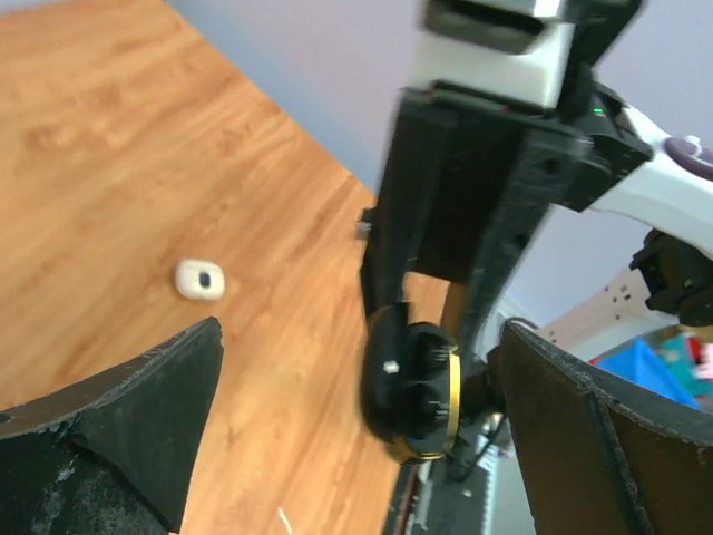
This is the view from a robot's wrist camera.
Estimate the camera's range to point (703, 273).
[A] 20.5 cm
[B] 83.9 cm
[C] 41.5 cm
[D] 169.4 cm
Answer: C
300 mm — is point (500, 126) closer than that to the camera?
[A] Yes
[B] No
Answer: A
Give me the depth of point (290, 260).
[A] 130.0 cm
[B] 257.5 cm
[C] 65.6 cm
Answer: C
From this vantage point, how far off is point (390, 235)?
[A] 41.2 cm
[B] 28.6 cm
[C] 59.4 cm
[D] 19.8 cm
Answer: D
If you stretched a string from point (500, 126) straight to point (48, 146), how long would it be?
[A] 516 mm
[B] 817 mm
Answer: A
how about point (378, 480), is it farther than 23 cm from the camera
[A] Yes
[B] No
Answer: A
